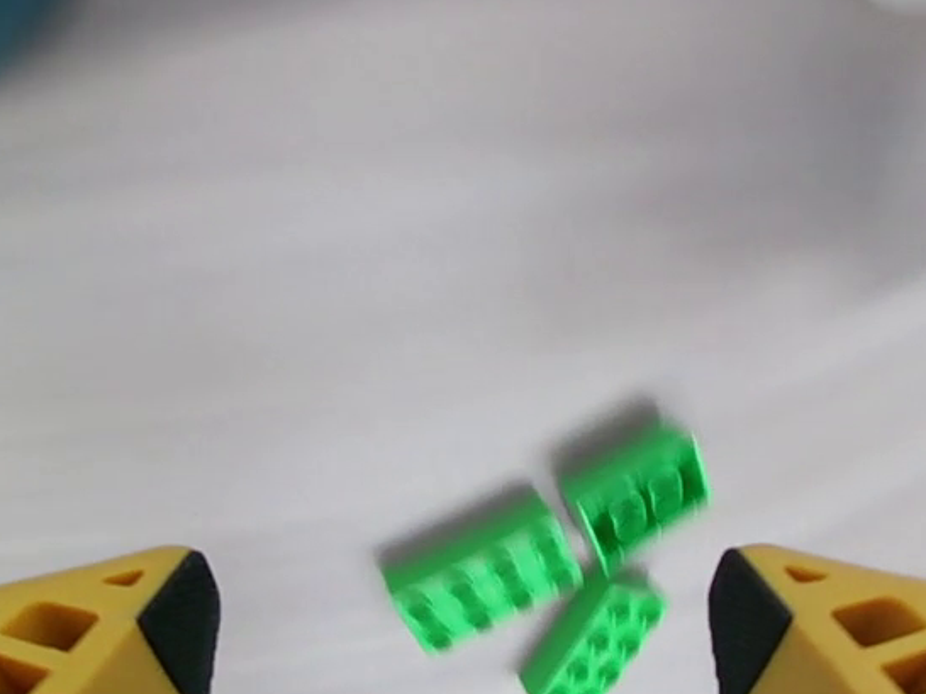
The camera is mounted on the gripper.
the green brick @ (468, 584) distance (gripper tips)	6in.
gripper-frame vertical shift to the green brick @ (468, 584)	Down 4in.
